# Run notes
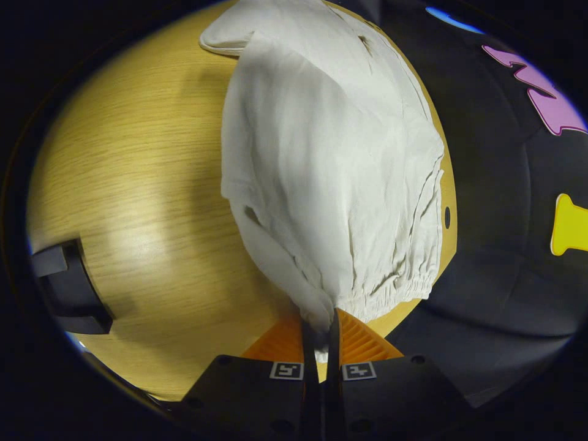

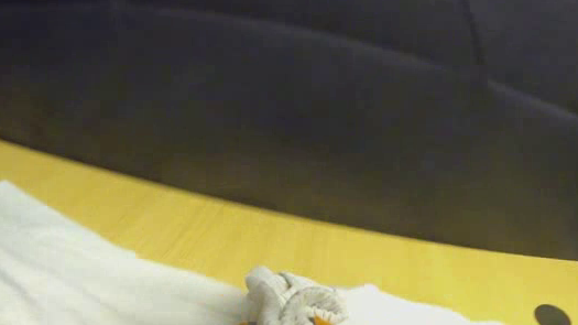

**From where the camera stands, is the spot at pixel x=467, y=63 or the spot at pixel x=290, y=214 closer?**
The spot at pixel x=467, y=63, I think.

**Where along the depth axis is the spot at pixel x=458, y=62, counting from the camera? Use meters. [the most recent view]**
Around 0.247 meters.

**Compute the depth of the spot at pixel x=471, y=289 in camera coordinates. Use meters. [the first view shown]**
Roughly 0.392 meters.

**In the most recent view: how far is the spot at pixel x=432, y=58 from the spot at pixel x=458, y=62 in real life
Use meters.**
I get 0.023 meters.

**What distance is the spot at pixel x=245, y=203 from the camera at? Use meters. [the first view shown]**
Somewhere near 0.113 meters.

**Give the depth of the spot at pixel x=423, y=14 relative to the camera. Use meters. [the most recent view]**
The camera is 0.232 meters from the spot at pixel x=423, y=14.

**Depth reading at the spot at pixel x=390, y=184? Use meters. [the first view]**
I'd estimate 0.183 meters.

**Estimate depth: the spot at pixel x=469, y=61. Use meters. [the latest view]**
0.245 meters, roughly.

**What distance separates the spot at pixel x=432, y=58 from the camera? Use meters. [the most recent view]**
Looks like 0.250 meters.

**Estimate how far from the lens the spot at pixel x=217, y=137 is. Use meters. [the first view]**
0.110 meters, roughly.

